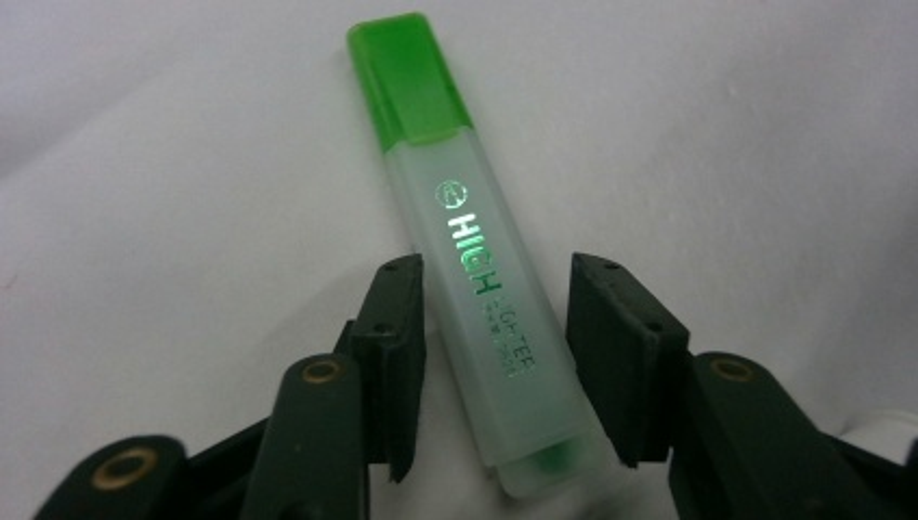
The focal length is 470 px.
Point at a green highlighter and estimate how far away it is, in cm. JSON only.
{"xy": [525, 399], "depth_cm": 8.3}
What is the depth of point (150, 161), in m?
0.122
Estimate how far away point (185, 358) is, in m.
0.106
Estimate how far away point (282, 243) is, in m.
0.117
